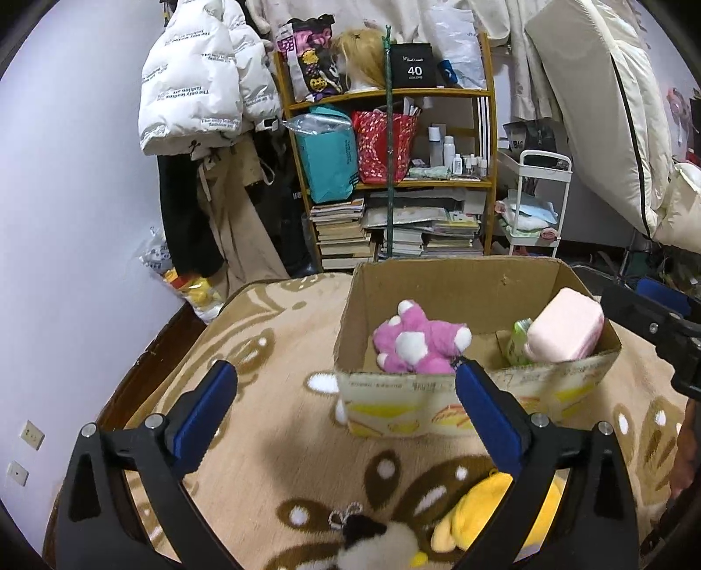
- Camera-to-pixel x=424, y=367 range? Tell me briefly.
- I'd estimate 22.4 cm.
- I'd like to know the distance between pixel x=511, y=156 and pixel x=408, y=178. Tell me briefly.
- 37.2 cm or so.
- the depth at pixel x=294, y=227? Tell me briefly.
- I'd say 107.6 cm.
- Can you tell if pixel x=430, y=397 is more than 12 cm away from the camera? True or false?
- True.
